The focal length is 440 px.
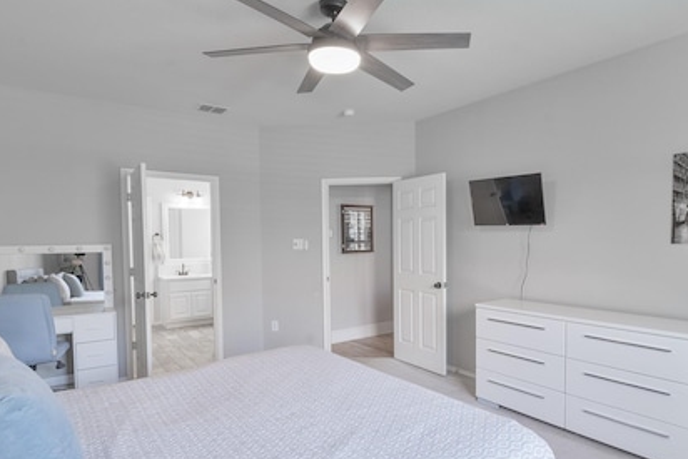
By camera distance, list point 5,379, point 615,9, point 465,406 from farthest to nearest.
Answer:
point 615,9 → point 465,406 → point 5,379

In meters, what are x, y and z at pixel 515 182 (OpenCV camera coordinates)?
(1.41, -0.37, 3.51)

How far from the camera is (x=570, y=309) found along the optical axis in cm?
304

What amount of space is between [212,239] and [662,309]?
13.0 feet

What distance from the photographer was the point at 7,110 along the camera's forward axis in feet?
12.7

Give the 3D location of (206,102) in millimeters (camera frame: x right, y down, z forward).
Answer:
(-1200, -1114, 4161)

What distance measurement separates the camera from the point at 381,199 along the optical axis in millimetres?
6030

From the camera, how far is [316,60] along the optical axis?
2.30 m

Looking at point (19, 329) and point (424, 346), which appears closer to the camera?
point (19, 329)

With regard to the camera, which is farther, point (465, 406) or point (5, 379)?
point (465, 406)

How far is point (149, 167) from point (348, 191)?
2.42 metres

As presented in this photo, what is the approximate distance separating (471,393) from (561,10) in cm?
287

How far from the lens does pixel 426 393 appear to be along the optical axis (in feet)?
6.31

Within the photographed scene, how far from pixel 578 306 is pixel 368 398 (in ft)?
6.89

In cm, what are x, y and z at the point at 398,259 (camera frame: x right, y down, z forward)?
(60, 34, 464)

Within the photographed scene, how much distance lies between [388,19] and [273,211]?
9.18ft

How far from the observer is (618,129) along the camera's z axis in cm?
296

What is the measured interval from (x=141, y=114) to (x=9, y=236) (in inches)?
58.7

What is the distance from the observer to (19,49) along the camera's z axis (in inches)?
122

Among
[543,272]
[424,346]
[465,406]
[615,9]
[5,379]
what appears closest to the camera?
[5,379]

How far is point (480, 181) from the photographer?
12.5ft

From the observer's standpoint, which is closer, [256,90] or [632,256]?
[632,256]

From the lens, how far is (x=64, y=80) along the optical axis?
12.1 ft
